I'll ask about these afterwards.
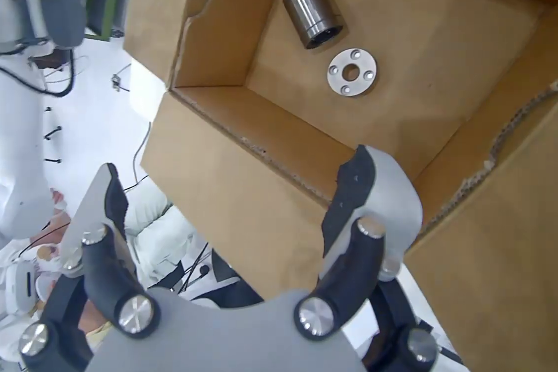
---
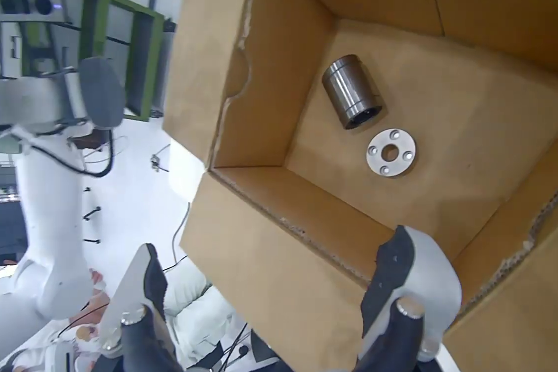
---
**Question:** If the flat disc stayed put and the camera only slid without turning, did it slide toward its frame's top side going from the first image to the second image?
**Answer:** Yes

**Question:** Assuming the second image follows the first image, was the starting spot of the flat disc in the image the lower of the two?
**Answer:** No

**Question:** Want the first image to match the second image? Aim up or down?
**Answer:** Up

